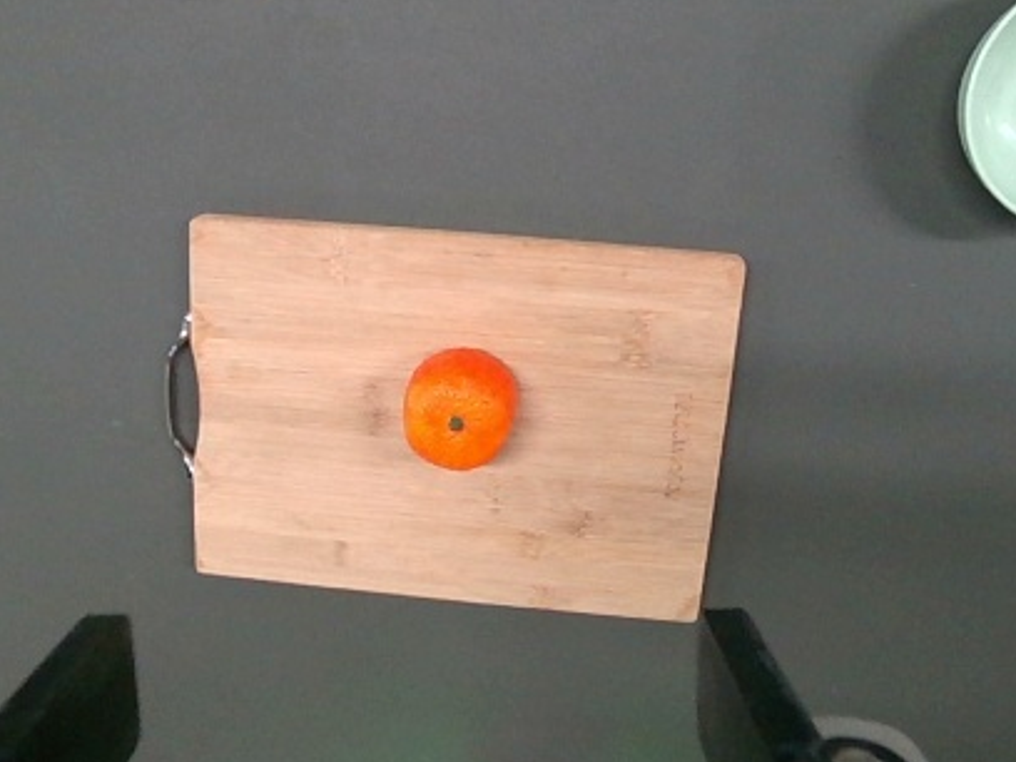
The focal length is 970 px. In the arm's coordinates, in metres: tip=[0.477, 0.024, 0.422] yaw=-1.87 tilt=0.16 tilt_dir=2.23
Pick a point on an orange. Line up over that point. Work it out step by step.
Orange: pixel (459, 409)
Going straight down, the gripper lands at: (529, 260)
Error right in the image ≈ -0.036 m
Error up in the image ≈ -0.074 m
Image right, in the arm's axes = (cos(yaw), sin(yaw)) = (cos(-1.87), sin(-1.87)) = (-0.295, -0.956)
Image up, in the arm's axes = (-sin(yaw), cos(yaw)) = (0.956, -0.295)
Move = error right × image right + error up × image up = -0.036 × (-0.295, -0.956) + (-0.074) × (0.956, -0.295) = (-0.060, 0.056) m
Goal = tip + move = (0.477, 0.024) + (-0.060, 0.056) = (0.417, 0.080) m
Distance to move = √((-0.060)² + 0.056²) = 0.082 m
Already lined up (within 0.02 m)? 0.082 ≥ 0.02, so no
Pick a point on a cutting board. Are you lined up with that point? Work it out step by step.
Cutting board: pixel (315, 317)
Going straight down, the gripper lands at: (529, 260)
Error right in the image ≈ -0.130 m
Error up in the image ≈ -0.035 m
Image right, in the arm's axes = (cos(yaw), sin(yaw)) = (cos(-1.87), sin(-1.87)) = (-0.295, -0.956)
Image up, in the arm's axes = (-sin(yaw), cos(yaw)) = (0.956, -0.295)
Move = error right × image right + error up × image up = -0.130 × (-0.295, -0.956) + (-0.035) × (0.956, -0.295) = (0.005, 0.135) m
Goal = tip + move = (0.477, 0.024) + (0.005, 0.135) = (0.482, 0.159) m
Distance to move = √(0.005² + 0.135²) = 0.135 m
Lined up (within 0.02 m)? 0.135 ≥ 0.02, so no
